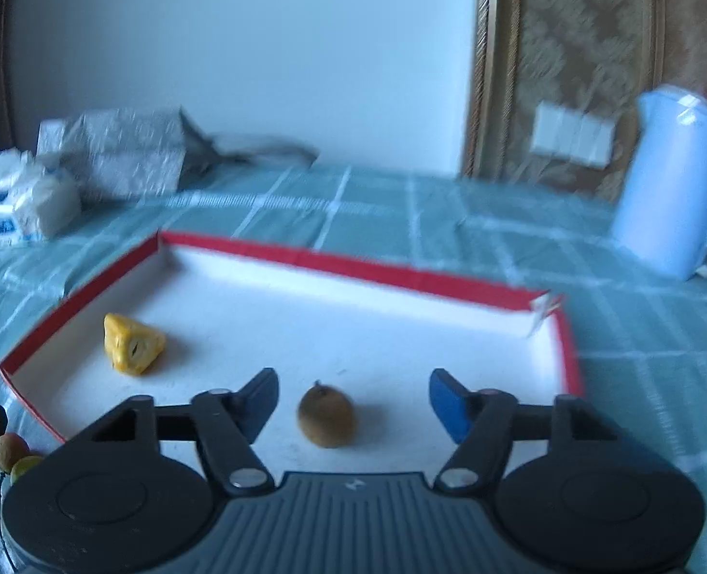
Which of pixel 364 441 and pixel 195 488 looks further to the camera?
pixel 364 441

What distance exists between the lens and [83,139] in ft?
1.254

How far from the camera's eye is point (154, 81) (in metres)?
0.603

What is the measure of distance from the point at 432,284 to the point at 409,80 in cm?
51.5

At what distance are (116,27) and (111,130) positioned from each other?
446mm

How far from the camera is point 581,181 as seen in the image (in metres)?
0.581

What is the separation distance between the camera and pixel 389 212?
402 mm

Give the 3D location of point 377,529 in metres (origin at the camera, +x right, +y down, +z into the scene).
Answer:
(0.004, 0.036, 0.045)

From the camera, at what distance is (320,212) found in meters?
0.393

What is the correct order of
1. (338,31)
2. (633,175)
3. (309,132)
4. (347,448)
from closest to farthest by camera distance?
1. (347,448)
2. (633,175)
3. (338,31)
4. (309,132)

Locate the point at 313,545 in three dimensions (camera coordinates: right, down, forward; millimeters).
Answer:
(-6, 37, 41)

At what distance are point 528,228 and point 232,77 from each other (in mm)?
606

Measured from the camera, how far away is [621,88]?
46.5cm

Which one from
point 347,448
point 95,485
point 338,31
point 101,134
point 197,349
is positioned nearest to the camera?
point 95,485

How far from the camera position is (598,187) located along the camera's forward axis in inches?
22.90

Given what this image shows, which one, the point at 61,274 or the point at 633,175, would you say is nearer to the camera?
the point at 61,274

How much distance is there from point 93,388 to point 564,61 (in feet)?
2.511

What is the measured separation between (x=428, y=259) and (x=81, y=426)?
0.984 feet

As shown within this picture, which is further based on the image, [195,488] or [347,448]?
[347,448]

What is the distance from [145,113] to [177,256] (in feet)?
0.844

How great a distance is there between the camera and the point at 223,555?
37 mm

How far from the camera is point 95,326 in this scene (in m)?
0.215

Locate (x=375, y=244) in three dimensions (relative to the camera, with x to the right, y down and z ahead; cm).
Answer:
(2.1, -4.0, 33.9)
